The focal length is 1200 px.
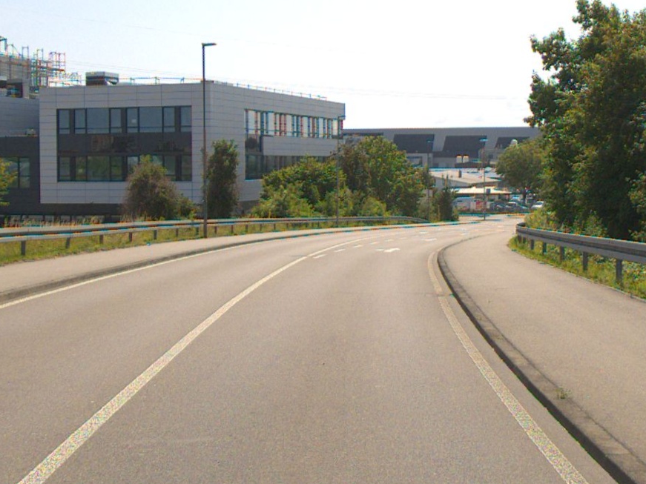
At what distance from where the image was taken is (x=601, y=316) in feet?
48.0

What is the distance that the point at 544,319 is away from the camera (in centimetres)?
1448

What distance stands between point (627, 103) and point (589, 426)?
96.7 feet

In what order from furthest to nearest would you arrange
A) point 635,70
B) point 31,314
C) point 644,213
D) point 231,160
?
point 231,160 > point 635,70 > point 644,213 > point 31,314

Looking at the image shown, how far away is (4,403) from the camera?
8820mm

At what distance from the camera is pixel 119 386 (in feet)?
31.3

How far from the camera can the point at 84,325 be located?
1426 centimetres

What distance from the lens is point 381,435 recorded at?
7792 mm

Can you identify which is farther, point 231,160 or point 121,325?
point 231,160

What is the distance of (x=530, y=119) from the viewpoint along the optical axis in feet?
171

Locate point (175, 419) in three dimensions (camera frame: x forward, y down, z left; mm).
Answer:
(8366, 1168, 1021)

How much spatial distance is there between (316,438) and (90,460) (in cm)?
148

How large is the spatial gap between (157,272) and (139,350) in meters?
13.8

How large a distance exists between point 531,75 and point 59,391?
43.8 meters

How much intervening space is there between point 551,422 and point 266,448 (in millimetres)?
2144

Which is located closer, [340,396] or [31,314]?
[340,396]

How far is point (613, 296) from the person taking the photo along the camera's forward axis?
1743cm

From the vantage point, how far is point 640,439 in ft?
23.8

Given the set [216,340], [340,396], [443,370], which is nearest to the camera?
[340,396]

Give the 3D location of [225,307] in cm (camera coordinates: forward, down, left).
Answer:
(1691, 88, 137)

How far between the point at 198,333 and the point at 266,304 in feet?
13.4

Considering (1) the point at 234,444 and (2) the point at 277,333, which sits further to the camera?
(2) the point at 277,333

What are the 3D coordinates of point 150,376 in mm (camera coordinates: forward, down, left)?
(10221, 1090, 1458)
